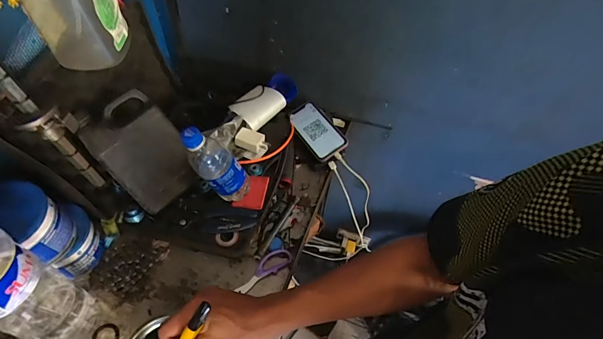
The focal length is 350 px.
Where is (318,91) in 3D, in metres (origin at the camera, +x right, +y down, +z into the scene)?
(0.037, -0.176, 0.792)

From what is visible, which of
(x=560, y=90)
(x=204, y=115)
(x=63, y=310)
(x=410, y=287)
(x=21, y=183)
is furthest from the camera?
(x=204, y=115)

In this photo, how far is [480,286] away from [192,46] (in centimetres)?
78.8

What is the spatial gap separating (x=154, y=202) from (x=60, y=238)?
0.143 metres

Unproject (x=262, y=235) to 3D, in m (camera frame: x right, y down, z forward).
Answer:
(-0.075, 0.126, 0.665)

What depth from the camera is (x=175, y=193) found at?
0.620 m

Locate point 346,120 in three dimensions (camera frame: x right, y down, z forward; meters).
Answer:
(0.110, -0.118, 0.850)

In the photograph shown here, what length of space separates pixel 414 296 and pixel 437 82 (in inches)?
18.05

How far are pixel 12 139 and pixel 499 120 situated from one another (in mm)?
828

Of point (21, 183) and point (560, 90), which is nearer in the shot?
point (21, 183)

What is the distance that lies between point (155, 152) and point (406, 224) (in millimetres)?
790

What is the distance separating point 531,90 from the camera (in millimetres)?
643

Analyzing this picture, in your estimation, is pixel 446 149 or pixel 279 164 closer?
pixel 279 164

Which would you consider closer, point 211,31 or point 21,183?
point 21,183

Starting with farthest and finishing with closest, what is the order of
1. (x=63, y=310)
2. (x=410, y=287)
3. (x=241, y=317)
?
(x=63, y=310), (x=410, y=287), (x=241, y=317)

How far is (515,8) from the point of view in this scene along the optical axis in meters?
0.537

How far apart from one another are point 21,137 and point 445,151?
2.579 ft

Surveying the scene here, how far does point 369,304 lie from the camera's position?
1.398ft

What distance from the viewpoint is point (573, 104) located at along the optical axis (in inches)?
25.36

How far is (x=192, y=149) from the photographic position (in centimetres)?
53.2

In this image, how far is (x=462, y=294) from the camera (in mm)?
312

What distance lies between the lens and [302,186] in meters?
0.740

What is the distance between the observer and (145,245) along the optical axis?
64.1 centimetres
